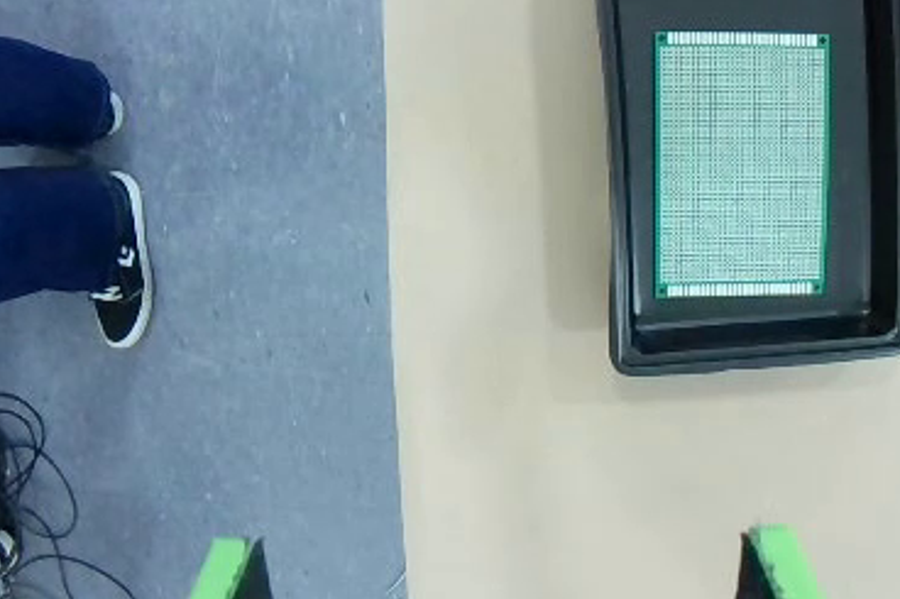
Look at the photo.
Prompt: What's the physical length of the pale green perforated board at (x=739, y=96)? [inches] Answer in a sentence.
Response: The true length of the pale green perforated board at (x=739, y=96), not its pixel size, is 4.7 inches.

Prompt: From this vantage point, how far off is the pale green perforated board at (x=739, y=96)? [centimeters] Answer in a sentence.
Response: From the lens, the pale green perforated board at (x=739, y=96) is about 37.6 centimeters away.

